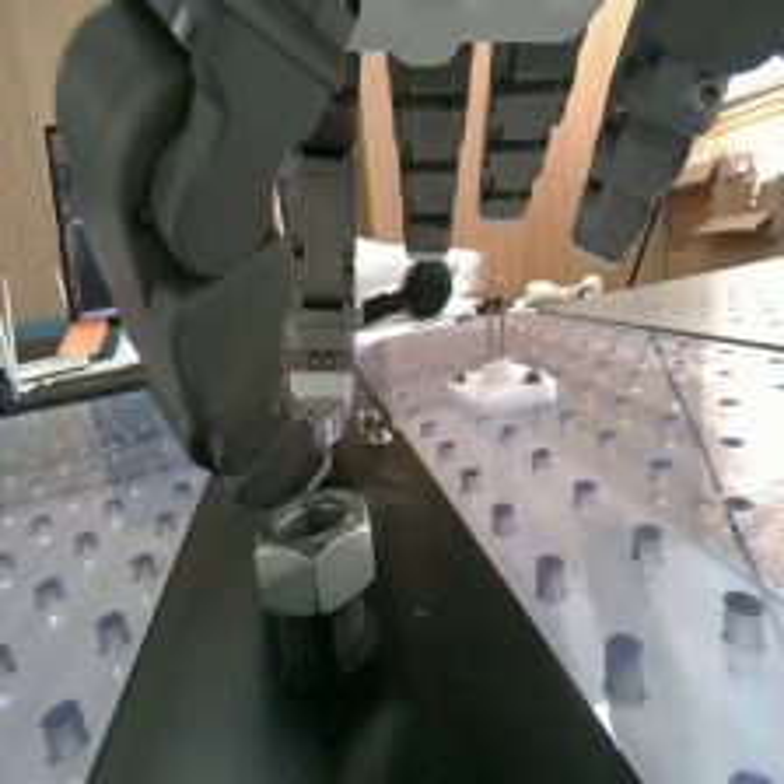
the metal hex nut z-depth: 7 cm
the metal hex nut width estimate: 2 cm
